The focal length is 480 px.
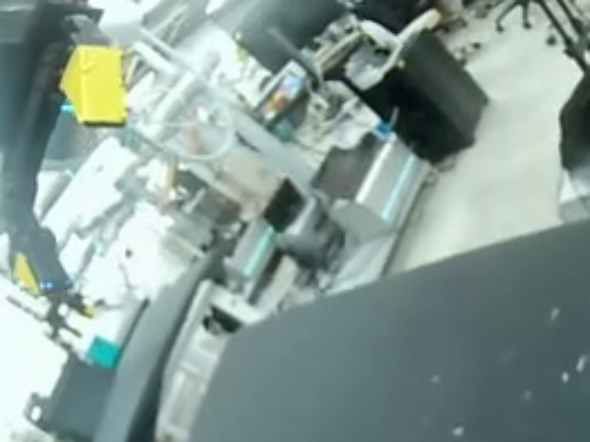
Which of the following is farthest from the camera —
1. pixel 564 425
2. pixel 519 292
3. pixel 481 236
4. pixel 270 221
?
pixel 270 221

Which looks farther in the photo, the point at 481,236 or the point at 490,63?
the point at 490,63

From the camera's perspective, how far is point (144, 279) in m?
4.406

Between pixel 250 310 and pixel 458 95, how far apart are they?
149.5 centimetres

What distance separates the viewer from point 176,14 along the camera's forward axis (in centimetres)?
506.2

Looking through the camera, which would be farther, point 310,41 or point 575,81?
point 310,41

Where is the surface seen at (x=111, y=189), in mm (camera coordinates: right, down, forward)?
(-876, -190, 2126)

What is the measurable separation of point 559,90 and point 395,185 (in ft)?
2.822

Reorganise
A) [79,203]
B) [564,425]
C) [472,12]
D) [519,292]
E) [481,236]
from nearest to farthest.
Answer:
[564,425], [519,292], [481,236], [79,203], [472,12]

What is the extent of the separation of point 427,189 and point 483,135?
1.228ft

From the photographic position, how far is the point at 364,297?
406 millimetres

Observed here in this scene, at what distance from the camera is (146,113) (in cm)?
178.9

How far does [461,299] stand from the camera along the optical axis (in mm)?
292

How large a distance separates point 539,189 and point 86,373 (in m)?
2.079

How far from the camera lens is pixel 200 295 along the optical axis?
1.270 m

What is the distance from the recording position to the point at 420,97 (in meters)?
2.070

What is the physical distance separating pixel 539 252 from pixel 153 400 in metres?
1.101

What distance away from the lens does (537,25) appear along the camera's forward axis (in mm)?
2615

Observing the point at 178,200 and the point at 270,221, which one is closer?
the point at 270,221

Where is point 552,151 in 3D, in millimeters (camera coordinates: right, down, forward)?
(928, -301, 1585)

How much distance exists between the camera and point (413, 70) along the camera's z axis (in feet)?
6.738

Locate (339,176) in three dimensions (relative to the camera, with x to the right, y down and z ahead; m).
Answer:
(0.185, -0.191, 2.040)

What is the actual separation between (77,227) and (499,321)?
7.516 ft
